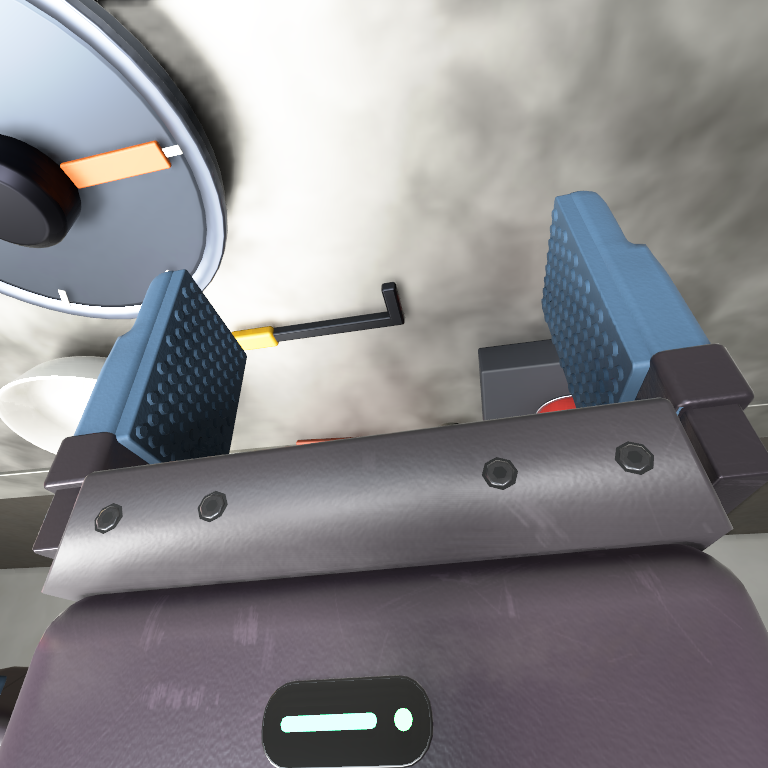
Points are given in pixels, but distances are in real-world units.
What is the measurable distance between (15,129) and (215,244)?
91 millimetres

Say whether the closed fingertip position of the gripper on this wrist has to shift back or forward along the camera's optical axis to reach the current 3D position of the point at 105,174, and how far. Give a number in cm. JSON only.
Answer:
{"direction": "forward", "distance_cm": 8.0}

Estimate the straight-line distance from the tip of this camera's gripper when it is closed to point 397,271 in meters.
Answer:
0.17

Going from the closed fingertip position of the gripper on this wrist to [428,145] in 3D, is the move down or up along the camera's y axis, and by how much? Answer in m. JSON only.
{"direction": "up", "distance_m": 0.092}

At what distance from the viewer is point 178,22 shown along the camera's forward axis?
185 millimetres

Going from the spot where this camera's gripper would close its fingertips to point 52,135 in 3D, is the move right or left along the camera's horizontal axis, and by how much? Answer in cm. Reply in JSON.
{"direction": "left", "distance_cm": 14.4}

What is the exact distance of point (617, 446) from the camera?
62 millimetres

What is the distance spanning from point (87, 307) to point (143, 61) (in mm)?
164

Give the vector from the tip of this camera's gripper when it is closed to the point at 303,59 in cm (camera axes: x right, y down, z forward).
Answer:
(-3.3, -11.4, 6.7)

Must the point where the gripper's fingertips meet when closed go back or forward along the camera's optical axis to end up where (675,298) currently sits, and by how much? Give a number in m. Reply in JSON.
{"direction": "back", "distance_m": 0.047}

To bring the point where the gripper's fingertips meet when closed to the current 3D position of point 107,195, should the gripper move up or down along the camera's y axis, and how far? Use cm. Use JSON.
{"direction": "up", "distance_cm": 6.6}

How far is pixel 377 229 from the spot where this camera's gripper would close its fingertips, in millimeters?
152

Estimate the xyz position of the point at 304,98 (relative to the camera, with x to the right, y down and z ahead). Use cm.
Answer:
(-3.7, -13.2, 20.8)

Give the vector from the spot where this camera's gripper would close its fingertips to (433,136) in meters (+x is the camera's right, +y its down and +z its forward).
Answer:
(0.027, -0.095, 0.093)

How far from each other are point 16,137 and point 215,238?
89 millimetres

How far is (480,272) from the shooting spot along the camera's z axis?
29.2 cm

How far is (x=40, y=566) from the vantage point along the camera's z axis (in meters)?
4.04

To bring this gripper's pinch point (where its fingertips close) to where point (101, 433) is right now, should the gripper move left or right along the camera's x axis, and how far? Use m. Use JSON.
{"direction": "left", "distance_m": 0.054}

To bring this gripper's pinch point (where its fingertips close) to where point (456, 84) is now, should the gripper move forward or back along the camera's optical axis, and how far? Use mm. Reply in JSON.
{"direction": "forward", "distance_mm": 74}

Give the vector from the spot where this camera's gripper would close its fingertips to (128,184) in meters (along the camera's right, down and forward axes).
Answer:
(-0.121, -0.069, 0.088)
